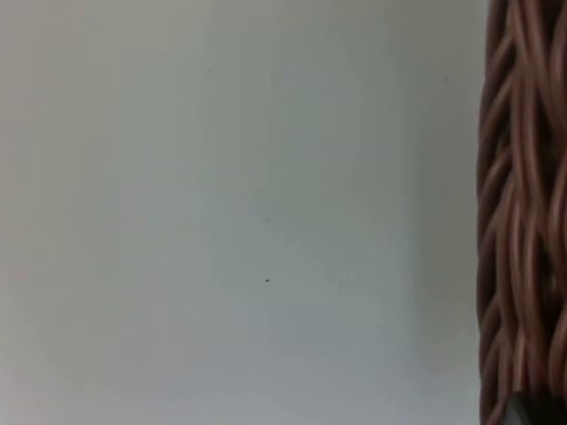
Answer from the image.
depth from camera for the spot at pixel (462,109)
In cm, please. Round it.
33 cm

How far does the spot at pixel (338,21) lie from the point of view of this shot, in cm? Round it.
30 cm

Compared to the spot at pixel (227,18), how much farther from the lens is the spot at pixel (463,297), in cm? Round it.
5 cm

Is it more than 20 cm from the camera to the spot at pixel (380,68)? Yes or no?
Yes

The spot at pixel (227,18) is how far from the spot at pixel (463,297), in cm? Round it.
17 cm

